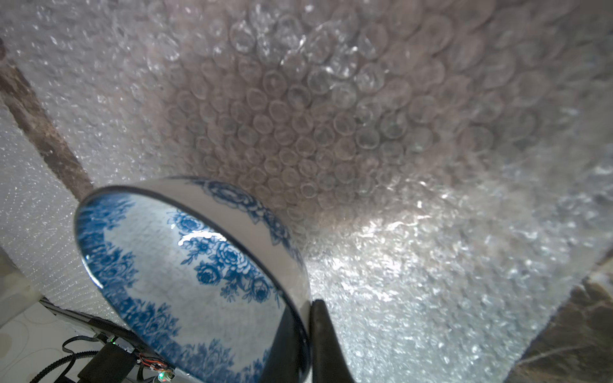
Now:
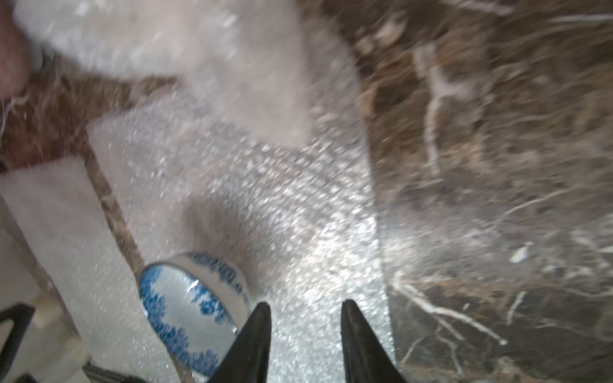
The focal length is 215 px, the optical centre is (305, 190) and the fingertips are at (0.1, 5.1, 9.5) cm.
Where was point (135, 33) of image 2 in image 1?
out of view
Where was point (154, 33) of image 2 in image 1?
out of view
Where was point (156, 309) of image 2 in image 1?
[118, 275]
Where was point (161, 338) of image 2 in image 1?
[133, 316]
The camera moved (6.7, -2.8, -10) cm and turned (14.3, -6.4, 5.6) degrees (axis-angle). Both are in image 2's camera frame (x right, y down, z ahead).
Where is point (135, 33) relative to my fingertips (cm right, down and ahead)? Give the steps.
Same point in image 1: out of view, so can't triangulate
Depth ≈ 9.8 cm
Right of the camera ≈ -7.8 cm
Down from the camera ≈ -6.7 cm
From the fingertips = (right, down, depth) - fingertips = (-7.8, -6.7, 9.8) - (0.1, 5.1, 9.5) = (-7.9, -11.8, 0.3) cm
Is that point where the fingertips would close? no
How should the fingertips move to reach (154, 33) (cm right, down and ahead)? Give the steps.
Same point in image 1: out of view, so can't triangulate
Depth ≈ 9.2 cm
Right of the camera ≈ -6.5 cm
Down from the camera ≈ -6.3 cm
From the fingertips = (right, down, depth) - fingertips = (-6.5, -6.3, 9.2) - (0.1, 5.1, 9.5) = (-6.6, -11.4, -0.3) cm
Is that point where the fingertips would close? no
